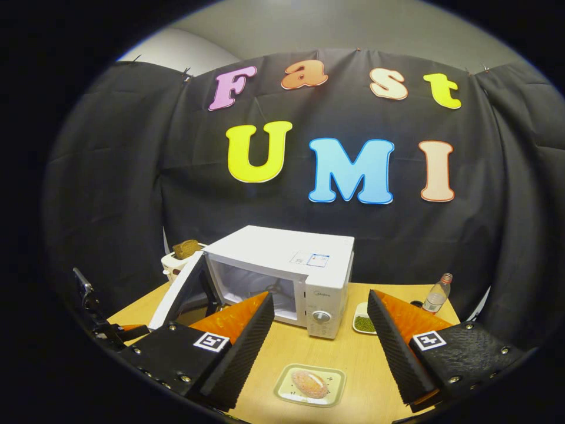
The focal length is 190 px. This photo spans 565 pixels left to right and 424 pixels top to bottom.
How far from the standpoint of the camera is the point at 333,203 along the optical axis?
29.38 inches

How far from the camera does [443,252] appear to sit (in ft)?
1.87

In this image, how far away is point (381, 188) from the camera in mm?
664

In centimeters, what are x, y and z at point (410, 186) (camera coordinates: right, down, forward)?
(49.8, -12.1, 61.3)

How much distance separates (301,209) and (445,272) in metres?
0.74

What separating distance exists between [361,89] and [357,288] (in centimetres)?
96.4

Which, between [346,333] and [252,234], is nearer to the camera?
[346,333]

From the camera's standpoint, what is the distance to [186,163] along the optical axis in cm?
93.8

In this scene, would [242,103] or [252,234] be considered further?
[242,103]

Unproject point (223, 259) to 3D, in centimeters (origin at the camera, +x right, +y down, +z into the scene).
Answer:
(-16.7, 14.5, 48.7)

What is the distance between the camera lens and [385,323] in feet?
0.27

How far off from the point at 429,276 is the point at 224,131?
49.98 inches

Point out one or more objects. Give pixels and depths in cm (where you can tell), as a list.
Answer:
- dial (321,316): 36.1 cm
- table (349,359)
- small plate (331,394)
- microwave oven (290,268): 41.0 cm
- food (309,383)

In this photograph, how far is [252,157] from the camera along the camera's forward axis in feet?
2.75

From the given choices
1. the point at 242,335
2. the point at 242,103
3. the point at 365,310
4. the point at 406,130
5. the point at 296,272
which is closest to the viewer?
the point at 242,335

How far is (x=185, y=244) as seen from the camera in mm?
599

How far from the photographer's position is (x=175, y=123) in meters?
0.92

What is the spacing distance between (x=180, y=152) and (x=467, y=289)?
1.74 metres
